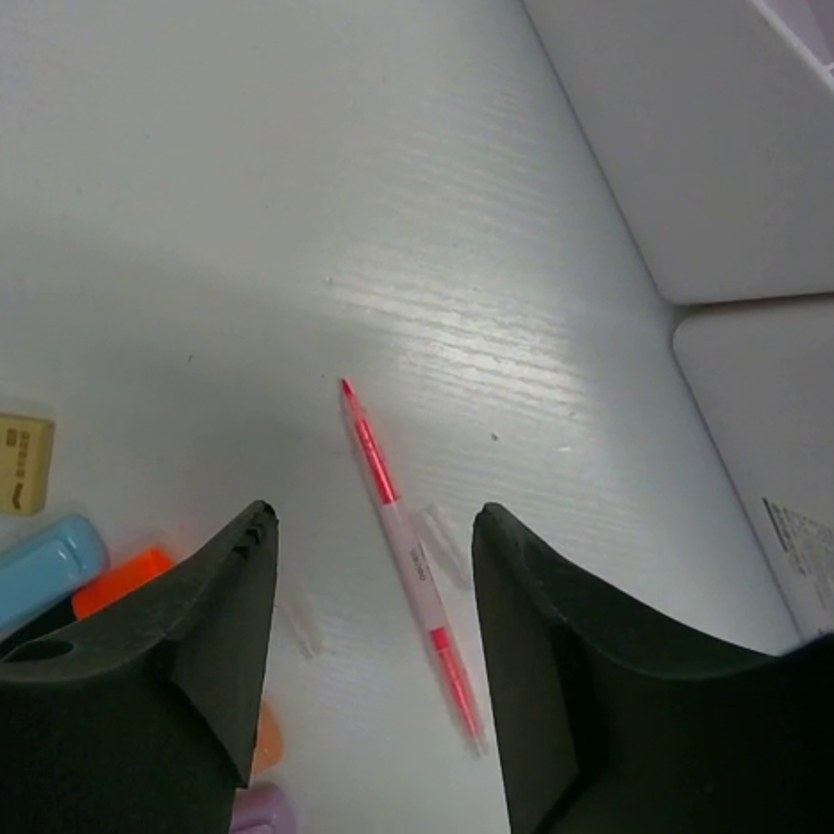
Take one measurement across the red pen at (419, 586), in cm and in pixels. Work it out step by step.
True span ≈ 14.5 cm
Endpoints: (345, 380), (480, 753)
Span in pixels = √((480 − 345)² + (753 − 380)²) = 397 px
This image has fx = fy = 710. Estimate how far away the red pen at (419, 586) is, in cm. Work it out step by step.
Depth = focal length × true span / span in pixels = 710 × 14.5 / 397 = 25.9 cm
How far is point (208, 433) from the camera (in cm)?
24.3
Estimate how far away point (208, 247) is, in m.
0.238
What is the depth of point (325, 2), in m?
0.234
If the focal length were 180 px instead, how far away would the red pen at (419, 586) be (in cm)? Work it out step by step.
Depth = focal length × true span / span in pixels = 180 × 14.5 / 397 = 6.6 cm
